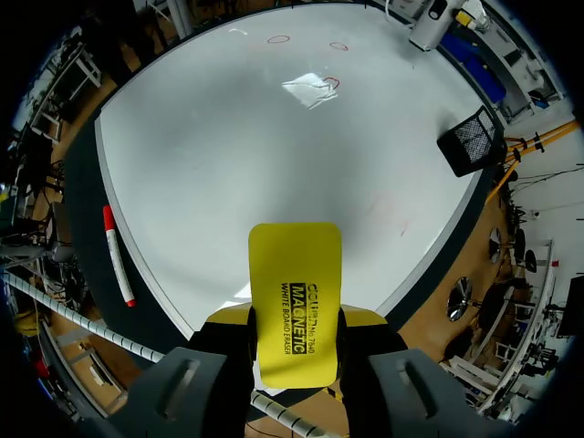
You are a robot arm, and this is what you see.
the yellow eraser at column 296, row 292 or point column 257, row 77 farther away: point column 257, row 77
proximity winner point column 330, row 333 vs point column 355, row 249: point column 330, row 333
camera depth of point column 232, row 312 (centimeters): 8.8
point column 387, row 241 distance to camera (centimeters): 20.5
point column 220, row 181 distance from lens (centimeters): 19.2
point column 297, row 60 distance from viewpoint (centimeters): 21.8
